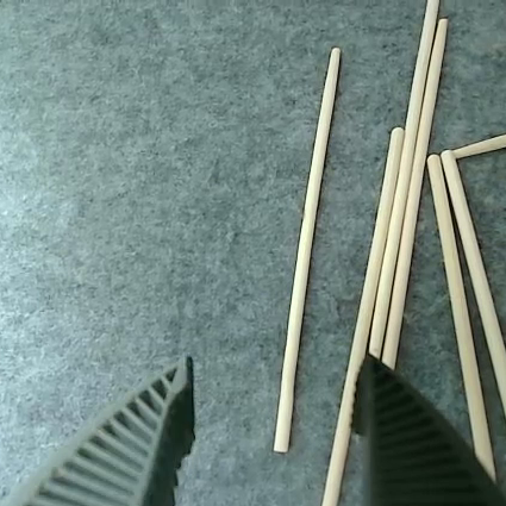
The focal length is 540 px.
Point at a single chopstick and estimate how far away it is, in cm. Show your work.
Pixel: (306, 250)
Edges: (279, 451), (333, 49)
Size in pixels = √((333 - 279)² + (451 - 49)²) = 406 px
True size ≈ 19.3 cm
Depth = focal length × true size / size in pixels = 540 × 19.3 / 406 = 25.7 cm
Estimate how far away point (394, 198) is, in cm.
24.0
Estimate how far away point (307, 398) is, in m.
0.227
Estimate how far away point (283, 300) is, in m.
0.239
